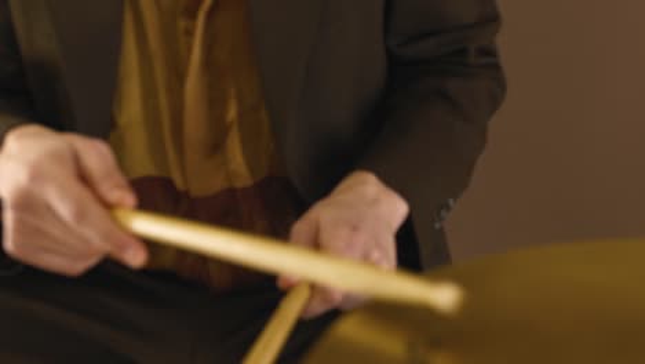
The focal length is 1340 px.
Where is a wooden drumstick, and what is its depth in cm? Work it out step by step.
Pixel: (292, 259)
Edges: (113, 213), (461, 301)
Size in the image = sqrt((461 - 113)**2 + (301 - 213)**2) = 359 px
True size ~ 30.0 cm
Depth = focal length * true size / size in the image = 1340 * 30.0 / 359 = 112.0 cm
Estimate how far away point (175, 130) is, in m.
1.647
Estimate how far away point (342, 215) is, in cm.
142.9
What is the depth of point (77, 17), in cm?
157.0
